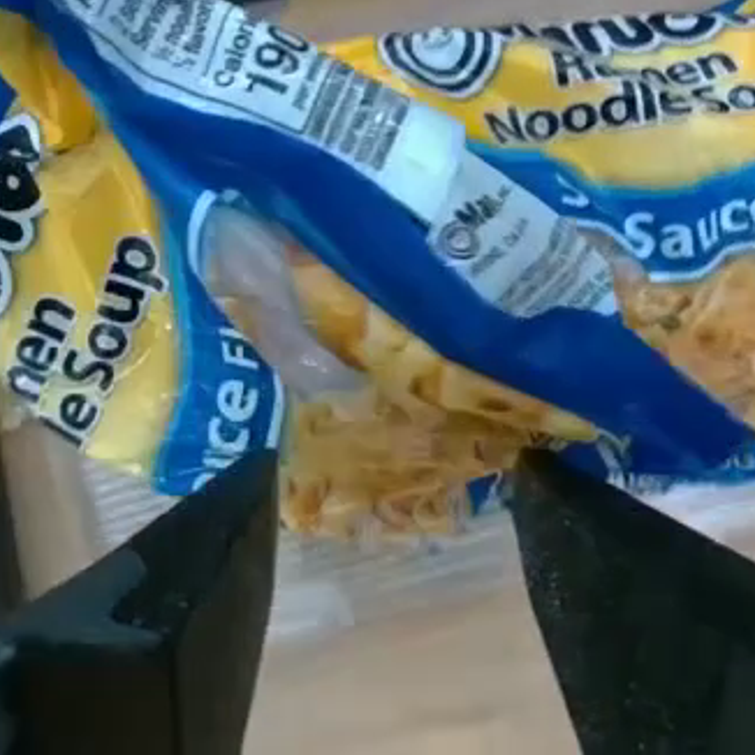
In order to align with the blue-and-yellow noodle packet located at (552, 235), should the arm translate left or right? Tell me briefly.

In this image, the blue-and-yellow noodle packet located at (552, 235) sits on the gripper's right.

